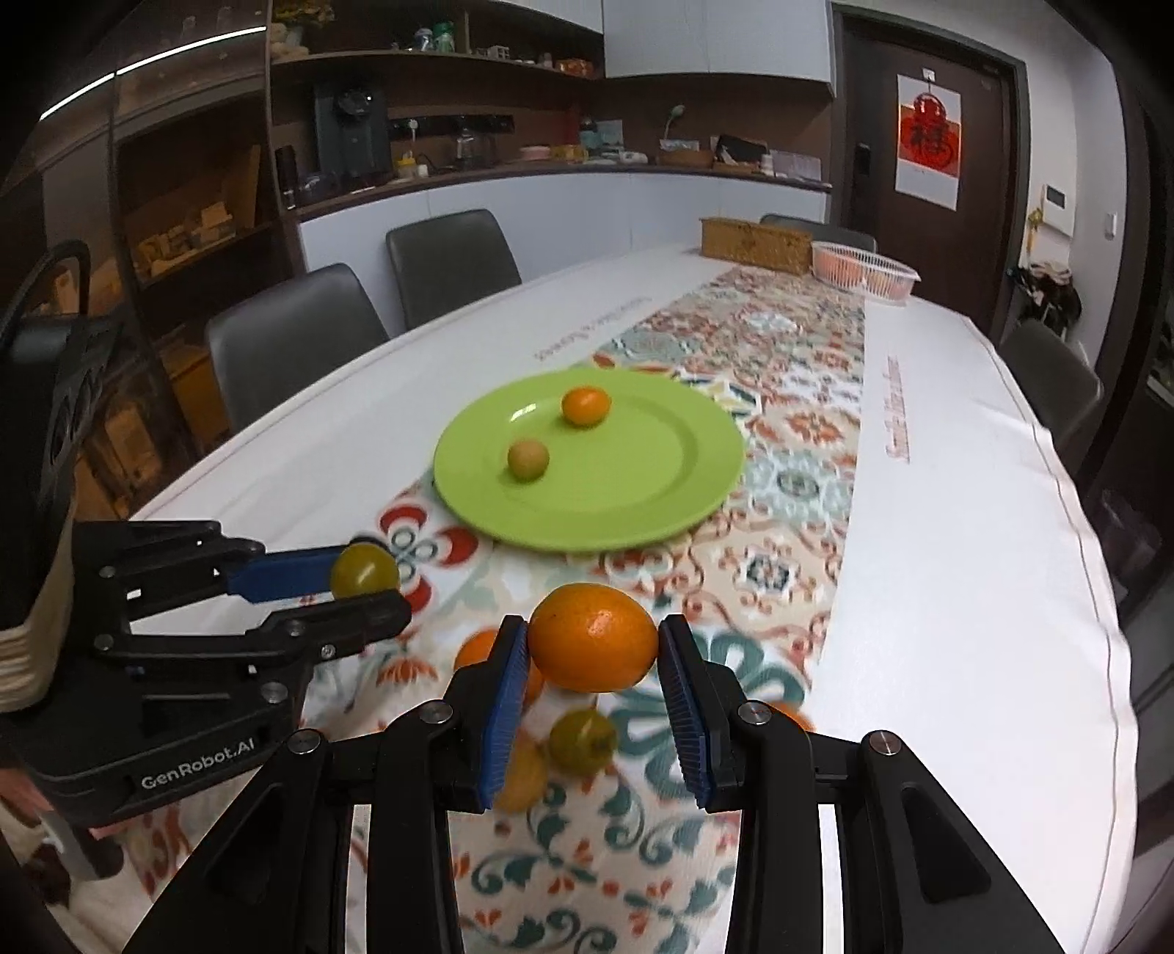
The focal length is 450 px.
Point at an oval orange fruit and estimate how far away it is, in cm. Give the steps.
Pixel: (585, 405)
Edge pixels: (561, 406), (610, 406)
Span in pixels = 610 − 561 = 49 px
Physical span ≈ 3.8 cm
Distance from the camera = focal length × physical span / span in pixels = 450 × 3.8 / 49 = 34.9 cm
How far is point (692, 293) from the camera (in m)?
0.668
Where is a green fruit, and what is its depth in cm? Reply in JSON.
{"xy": [585, 740], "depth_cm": 15.8}
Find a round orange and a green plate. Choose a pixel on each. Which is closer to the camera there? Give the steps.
Round orange: pixel (593, 641), depth ≈ 10.7 cm
Green plate: pixel (633, 478), depth ≈ 30.2 cm
Comparison: 10.7 < 30.2
Answer: round orange
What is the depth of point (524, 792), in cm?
14.4
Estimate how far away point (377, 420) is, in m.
0.397
